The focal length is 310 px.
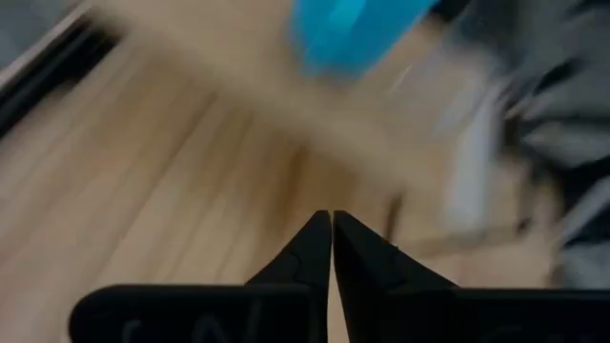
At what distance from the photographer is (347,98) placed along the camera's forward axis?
24.9 centimetres

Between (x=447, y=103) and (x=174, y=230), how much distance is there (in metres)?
0.29

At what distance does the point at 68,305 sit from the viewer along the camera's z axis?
25.0cm

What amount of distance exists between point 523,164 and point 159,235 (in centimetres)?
60.9

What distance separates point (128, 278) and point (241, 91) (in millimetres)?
198

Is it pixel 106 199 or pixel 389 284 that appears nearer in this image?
pixel 389 284

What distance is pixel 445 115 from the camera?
290 millimetres

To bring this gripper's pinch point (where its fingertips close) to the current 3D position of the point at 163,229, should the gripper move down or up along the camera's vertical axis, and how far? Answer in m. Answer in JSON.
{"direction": "down", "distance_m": 0.034}

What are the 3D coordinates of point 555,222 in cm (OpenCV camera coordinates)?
(43.7, 8.5, 53.8)

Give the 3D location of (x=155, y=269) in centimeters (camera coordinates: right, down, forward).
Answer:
(-14.0, 8.8, 28.4)

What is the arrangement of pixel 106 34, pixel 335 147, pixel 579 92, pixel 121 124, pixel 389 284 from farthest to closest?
pixel 579 92
pixel 106 34
pixel 121 124
pixel 335 147
pixel 389 284

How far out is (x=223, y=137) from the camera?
1.170 ft

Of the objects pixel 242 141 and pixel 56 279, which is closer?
pixel 56 279

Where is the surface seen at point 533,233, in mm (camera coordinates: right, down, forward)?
(382, 100, 516)

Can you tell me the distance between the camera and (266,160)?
368mm

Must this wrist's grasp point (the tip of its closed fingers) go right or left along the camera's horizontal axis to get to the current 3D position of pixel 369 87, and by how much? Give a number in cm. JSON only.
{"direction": "right", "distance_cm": 4.3}

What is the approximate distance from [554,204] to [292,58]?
578 millimetres

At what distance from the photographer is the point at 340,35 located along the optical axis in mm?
203

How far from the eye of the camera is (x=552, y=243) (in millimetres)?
528

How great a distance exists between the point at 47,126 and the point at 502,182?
635 mm

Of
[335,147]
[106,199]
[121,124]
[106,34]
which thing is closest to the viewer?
[335,147]

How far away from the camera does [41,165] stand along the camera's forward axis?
27.6cm

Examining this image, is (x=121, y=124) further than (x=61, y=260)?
Yes

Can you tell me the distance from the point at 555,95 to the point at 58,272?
709 mm

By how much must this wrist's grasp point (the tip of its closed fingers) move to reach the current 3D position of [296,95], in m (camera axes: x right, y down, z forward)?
(-0.018, -0.078, 0.121)

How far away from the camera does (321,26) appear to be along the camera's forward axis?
0.651 ft

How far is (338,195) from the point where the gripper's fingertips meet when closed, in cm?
28.3
